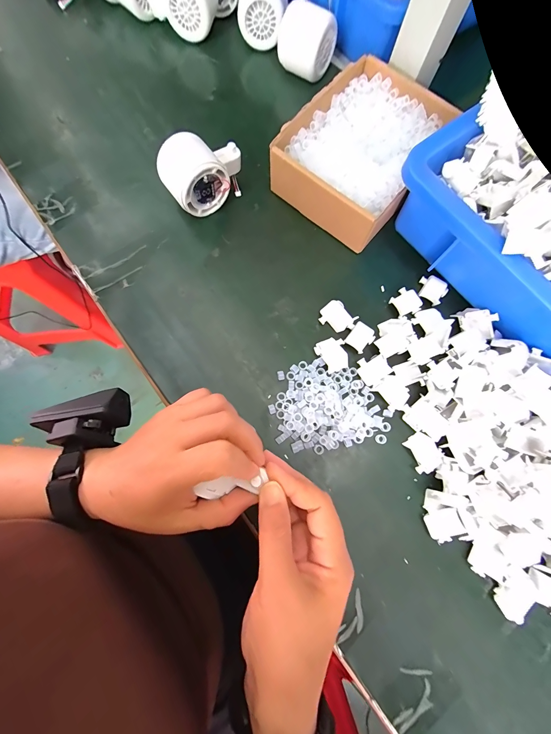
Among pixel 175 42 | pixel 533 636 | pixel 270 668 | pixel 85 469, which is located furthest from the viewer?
pixel 175 42

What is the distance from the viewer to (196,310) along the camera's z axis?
0.299 meters

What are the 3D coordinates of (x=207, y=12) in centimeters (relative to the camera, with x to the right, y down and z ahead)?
(-8.4, -43.9, 36.0)

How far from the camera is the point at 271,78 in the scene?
1.260 feet

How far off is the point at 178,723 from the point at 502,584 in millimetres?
261

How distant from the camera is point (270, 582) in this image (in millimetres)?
180

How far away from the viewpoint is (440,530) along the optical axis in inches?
10.08

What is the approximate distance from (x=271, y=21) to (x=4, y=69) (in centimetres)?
34.1

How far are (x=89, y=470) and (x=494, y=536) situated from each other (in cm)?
33.2

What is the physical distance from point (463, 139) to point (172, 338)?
0.320m

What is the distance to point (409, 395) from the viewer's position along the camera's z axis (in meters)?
0.283

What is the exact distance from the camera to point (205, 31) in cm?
37.7

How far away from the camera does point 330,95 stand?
1.017 feet

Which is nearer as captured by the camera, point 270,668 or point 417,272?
point 270,668

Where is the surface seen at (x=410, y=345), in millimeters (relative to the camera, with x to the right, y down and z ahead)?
(134, -21, 289)

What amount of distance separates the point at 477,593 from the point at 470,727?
3.67 inches

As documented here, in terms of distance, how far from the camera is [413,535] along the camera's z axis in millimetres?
261

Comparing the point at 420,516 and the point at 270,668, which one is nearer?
the point at 270,668

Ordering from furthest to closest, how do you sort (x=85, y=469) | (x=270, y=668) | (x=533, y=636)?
(x=533, y=636) > (x=85, y=469) > (x=270, y=668)

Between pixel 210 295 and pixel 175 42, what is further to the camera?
pixel 175 42

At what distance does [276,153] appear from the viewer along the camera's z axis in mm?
291

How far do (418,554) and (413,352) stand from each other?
0.601ft

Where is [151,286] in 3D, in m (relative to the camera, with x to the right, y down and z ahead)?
(-0.129, -0.084, 0.304)
